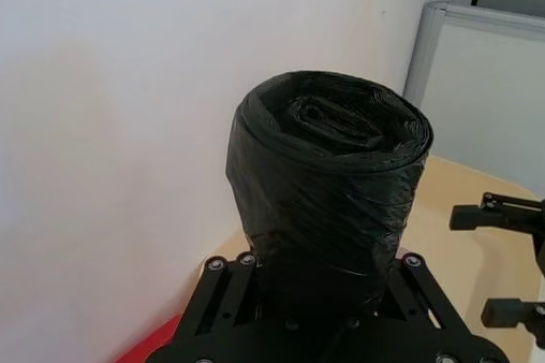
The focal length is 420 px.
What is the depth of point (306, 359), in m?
0.106
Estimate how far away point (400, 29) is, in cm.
69.5
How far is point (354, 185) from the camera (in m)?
0.096
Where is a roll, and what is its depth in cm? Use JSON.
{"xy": [327, 184], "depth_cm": 9.6}
